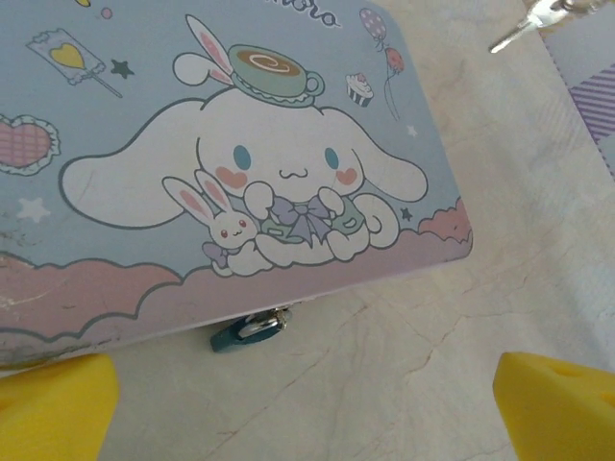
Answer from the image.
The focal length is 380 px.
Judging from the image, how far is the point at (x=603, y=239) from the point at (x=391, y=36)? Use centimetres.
Just about 39.3 centimetres.
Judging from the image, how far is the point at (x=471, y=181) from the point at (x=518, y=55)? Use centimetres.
Just about 25.9 centimetres.
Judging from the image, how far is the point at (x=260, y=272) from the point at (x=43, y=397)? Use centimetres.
Just about 5.6 centimetres.
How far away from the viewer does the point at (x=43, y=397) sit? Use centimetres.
Maybe 7.0 centimetres.
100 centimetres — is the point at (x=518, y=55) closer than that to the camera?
yes
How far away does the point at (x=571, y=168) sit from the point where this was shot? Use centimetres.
The camera is 43.2 centimetres from the point at (x=571, y=168).
